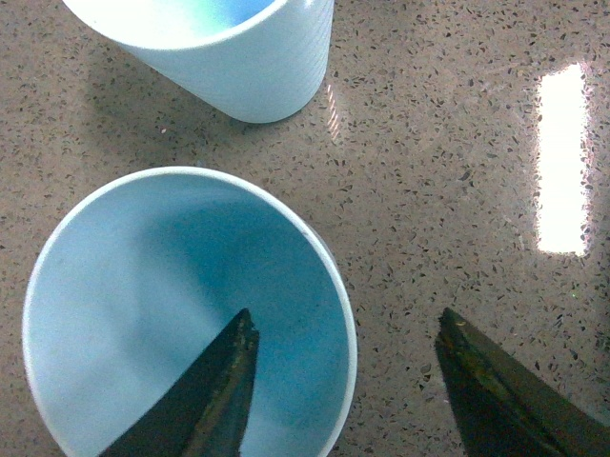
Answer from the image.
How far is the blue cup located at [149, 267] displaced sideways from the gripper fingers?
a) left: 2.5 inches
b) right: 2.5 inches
a
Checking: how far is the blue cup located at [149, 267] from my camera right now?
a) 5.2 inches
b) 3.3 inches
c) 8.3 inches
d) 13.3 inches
a
